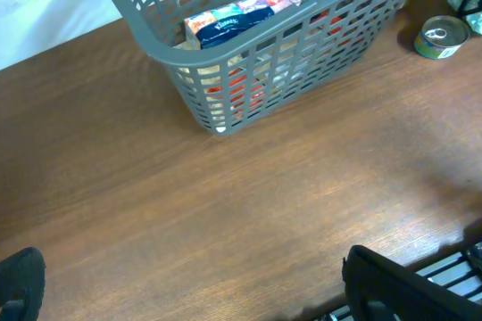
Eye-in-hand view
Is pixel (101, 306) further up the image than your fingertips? No.
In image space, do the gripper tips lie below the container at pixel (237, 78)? Yes.
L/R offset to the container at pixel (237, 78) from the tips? Right by 4.4 centimeters.
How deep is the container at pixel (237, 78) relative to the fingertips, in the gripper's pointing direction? Roughly 31.6 centimeters.
